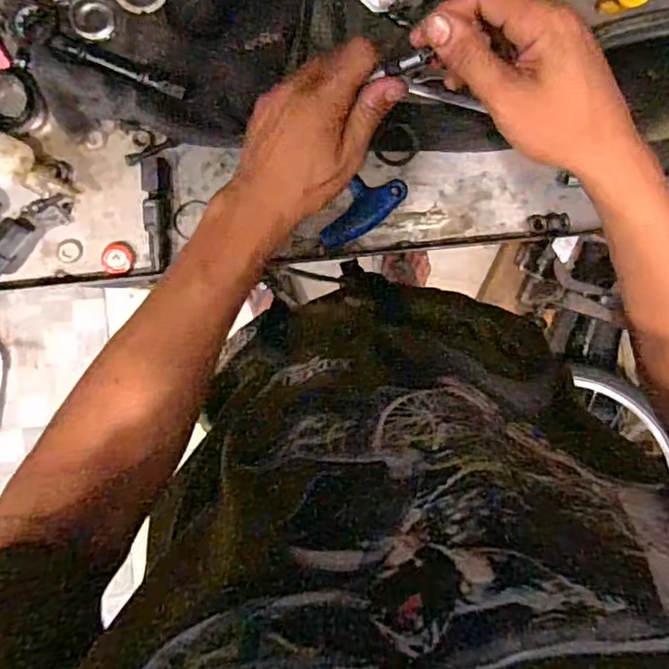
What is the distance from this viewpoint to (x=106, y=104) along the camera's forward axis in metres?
0.486

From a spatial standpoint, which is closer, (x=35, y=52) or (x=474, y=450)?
(x=474, y=450)

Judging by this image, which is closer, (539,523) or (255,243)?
(539,523)

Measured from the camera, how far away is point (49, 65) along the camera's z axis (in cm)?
47.4

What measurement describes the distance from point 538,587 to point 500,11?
0.879 feet

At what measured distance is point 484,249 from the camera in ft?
4.793

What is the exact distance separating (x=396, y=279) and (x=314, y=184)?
101.4 centimetres

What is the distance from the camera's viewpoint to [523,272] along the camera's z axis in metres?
1.306

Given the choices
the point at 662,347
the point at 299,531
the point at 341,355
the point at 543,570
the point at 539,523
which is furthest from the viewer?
the point at 341,355

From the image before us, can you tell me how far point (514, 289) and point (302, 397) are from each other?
103.8 centimetres

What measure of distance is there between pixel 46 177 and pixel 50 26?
125mm

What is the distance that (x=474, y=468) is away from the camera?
0.935 ft

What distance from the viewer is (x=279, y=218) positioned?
383mm

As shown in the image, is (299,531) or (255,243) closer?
(299,531)

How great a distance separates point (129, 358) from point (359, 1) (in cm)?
34.0

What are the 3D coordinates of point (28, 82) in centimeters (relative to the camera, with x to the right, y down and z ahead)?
(-24.7, -20.8, 47.7)

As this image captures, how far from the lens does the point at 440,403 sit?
0.346 m

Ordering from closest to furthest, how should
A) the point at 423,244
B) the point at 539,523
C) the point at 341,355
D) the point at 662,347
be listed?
the point at 539,523 → the point at 662,347 → the point at 341,355 → the point at 423,244

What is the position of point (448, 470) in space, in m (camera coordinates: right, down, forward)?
(0.055, 0.061, 0.290)

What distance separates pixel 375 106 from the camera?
13.88 inches

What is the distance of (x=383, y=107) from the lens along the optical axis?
0.354 meters

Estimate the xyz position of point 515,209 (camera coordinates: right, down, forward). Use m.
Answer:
(0.171, -0.117, 0.525)
